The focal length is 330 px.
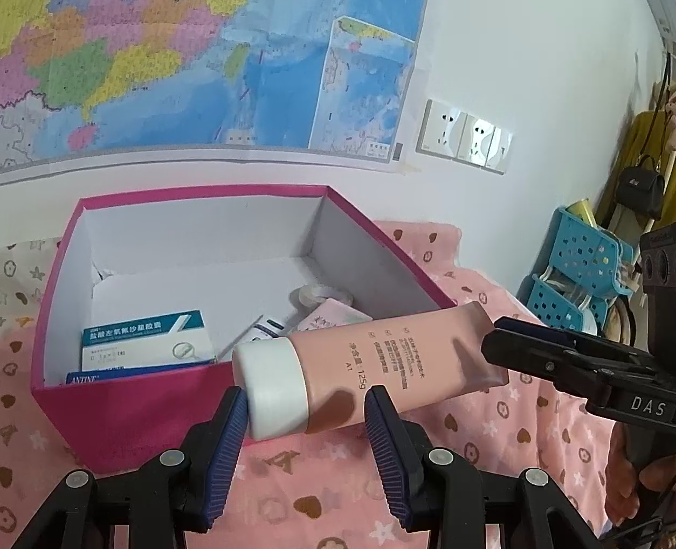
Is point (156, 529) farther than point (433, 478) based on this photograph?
No

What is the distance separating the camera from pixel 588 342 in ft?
0.579

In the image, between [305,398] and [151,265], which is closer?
[305,398]

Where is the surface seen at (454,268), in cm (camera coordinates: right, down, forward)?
(20.8, -1.3, 56.6)

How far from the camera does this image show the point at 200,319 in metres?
0.284

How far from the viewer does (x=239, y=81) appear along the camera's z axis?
12.46 inches

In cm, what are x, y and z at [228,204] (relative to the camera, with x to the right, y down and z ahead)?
(-12.0, -8.0, 35.3)

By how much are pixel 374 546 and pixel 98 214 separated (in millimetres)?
388

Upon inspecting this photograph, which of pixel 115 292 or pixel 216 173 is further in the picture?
pixel 216 173

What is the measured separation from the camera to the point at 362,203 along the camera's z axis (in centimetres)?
49.1

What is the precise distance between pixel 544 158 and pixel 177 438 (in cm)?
83.9

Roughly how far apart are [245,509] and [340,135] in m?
0.420

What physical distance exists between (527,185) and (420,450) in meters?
0.750

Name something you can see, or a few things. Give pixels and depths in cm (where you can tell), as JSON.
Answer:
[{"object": "white cap", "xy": [271, 389], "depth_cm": 11.6}, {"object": "pink box", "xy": [134, 410], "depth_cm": 14.0}, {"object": "map", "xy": [118, 39]}]

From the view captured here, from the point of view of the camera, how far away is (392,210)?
52.3cm

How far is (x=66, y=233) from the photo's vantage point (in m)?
0.210

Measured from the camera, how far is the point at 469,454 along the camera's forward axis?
9.82 inches

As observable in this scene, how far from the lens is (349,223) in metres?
0.371
